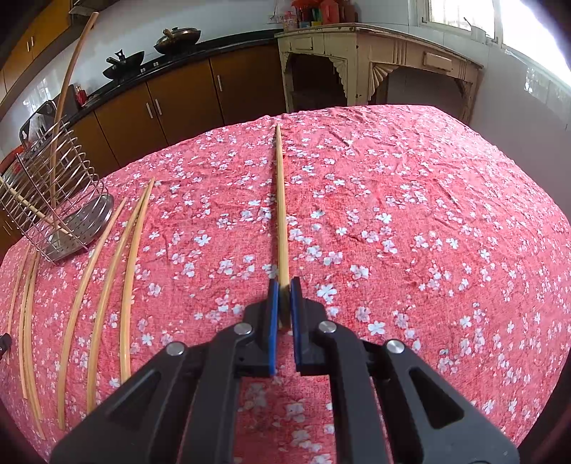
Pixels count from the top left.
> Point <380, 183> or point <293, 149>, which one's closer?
Point <380, 183>
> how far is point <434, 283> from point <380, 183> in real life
10.5 centimeters
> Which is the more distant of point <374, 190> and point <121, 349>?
Point <374, 190>
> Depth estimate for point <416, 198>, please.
17.1 centimeters
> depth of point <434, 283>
11.8 centimeters
